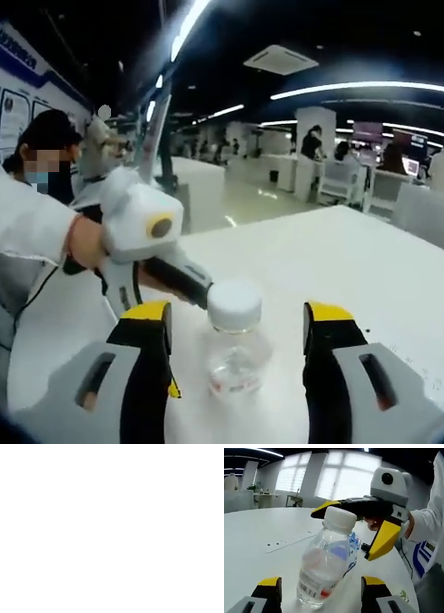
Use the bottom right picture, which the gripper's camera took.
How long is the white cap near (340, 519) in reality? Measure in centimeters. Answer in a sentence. The estimated length of the white cap near (340, 519) is 3.1 cm.
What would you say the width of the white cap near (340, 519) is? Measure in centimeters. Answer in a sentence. For the white cap near (340, 519), the width is 2.1 cm.
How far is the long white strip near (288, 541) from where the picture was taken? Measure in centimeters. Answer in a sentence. In camera coordinates, the long white strip near (288, 541) has a depth of 34.2 cm.
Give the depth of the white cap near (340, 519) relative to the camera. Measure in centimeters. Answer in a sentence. Along the camera's viewing axis, the white cap near (340, 519) is 8.1 cm out.
